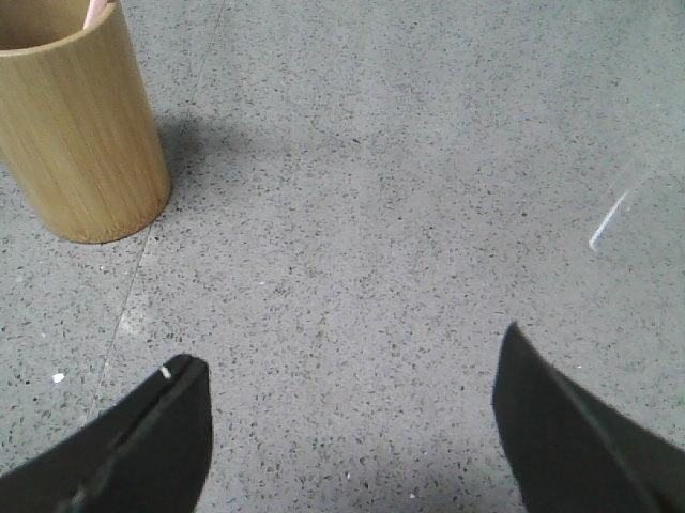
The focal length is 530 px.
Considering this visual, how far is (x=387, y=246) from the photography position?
12.96 inches

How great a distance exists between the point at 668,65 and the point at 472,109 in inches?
7.64

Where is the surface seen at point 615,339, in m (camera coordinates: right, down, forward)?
(0.157, 0.054, 0.302)

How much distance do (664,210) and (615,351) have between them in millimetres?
123

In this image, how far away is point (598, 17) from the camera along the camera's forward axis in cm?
49.5

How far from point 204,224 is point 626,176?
0.964ft

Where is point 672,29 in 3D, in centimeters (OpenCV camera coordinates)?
(31.0, -20.0, 49.3)

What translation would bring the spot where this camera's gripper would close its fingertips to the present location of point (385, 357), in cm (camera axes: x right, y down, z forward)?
(2.2, 3.0, 17.0)

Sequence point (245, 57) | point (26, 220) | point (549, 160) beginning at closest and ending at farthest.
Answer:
point (26, 220), point (549, 160), point (245, 57)

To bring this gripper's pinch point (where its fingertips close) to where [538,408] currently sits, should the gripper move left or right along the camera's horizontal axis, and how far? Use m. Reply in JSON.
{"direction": "right", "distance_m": 0.032}

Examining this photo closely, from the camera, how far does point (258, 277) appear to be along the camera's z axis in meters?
0.310

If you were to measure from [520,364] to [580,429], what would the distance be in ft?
0.074

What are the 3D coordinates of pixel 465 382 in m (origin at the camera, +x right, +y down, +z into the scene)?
(0.067, 0.073, 0.281)

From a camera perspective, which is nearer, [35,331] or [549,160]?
[35,331]

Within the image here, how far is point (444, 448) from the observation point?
0.261m

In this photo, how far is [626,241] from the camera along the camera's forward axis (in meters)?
0.343

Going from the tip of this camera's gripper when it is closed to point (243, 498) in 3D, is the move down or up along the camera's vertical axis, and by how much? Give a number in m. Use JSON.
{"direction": "down", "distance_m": 0.085}

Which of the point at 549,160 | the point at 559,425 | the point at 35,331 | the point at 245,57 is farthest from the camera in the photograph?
the point at 245,57

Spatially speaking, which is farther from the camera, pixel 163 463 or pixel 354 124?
pixel 354 124

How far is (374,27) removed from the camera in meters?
0.464

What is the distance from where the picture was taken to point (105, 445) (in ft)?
0.256

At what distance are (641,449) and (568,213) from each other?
30.6cm

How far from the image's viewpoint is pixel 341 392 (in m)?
0.274

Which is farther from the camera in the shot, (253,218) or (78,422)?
(253,218)

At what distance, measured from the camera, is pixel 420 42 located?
456mm

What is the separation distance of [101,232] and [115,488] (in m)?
0.260

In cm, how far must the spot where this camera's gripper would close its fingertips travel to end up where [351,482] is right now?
15.5
